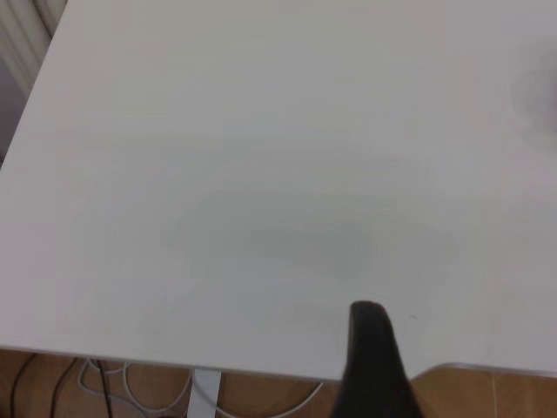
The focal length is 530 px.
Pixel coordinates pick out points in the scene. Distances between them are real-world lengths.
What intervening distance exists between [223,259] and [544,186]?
1.062 feet

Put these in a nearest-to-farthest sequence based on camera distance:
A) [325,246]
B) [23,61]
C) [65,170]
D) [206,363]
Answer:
1. [206,363]
2. [325,246]
3. [65,170]
4. [23,61]

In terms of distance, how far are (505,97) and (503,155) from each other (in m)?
0.07

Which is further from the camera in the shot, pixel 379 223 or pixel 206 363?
pixel 379 223

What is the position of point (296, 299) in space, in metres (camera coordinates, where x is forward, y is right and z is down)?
(0.485, 0.011, 0.076)

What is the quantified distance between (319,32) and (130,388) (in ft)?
2.95

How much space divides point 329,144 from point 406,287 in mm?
170

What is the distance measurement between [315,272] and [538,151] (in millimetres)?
265

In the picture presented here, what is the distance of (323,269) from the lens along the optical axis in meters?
0.50

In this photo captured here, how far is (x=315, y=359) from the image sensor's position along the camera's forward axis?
459mm

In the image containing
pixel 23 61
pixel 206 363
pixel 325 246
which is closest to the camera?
pixel 206 363

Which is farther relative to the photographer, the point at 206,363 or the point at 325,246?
the point at 325,246

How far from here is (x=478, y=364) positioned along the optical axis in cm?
45.8

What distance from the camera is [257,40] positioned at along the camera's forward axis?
62.0 cm

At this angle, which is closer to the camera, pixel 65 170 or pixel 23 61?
pixel 65 170

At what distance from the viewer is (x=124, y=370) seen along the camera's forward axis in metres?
1.20

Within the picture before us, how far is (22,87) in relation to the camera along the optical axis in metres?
0.69

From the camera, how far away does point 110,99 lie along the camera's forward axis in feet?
1.92

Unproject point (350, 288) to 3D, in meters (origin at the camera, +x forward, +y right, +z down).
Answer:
(0.489, 0.060, 0.067)

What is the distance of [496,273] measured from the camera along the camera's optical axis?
493mm

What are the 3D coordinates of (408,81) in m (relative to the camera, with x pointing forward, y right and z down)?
(0.591, 0.137, -0.148)

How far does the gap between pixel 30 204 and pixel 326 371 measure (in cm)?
50.8

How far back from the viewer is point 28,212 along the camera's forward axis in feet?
1.73
